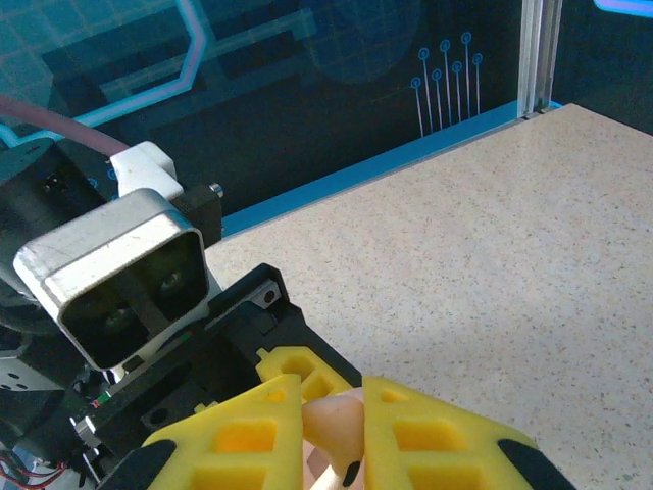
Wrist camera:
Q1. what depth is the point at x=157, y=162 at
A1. 13.6 cm

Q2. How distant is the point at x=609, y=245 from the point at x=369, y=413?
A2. 46.2 cm

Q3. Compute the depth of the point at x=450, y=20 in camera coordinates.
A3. 60.1 cm

